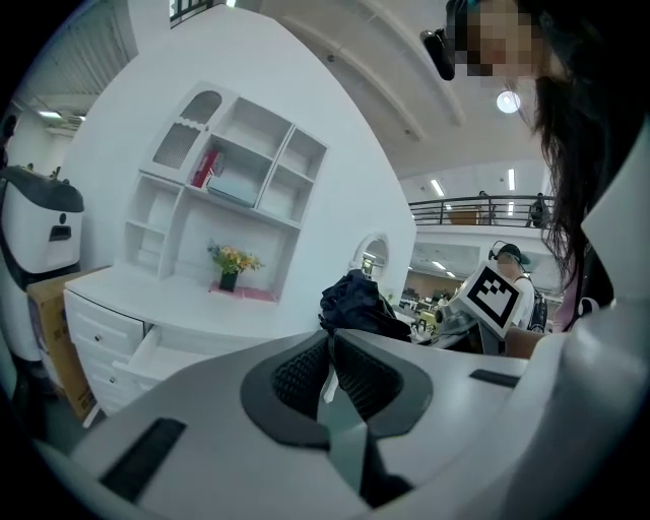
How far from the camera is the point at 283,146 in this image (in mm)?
809

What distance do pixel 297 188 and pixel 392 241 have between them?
4.588ft

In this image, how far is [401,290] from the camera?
2.243 m

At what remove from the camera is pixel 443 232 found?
348.3cm

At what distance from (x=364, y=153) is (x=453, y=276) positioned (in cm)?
701.8

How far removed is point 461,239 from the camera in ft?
10.066

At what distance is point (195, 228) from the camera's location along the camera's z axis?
2.616ft

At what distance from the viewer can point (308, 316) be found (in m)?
1.362

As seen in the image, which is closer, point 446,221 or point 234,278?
point 234,278

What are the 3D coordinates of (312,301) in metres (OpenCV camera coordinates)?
(-0.133, 0.391, 1.357)

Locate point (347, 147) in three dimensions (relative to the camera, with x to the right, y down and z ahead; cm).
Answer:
(20.9, -111.2, 134.5)

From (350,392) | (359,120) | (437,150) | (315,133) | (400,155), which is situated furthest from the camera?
(400,155)

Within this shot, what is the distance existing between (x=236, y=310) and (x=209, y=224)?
1.895 ft

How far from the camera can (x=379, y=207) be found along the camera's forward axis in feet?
5.561

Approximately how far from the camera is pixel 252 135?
0.883 m

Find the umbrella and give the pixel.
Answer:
[355,304]

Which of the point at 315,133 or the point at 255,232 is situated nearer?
the point at 255,232

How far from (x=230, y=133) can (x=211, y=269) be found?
3.164 ft
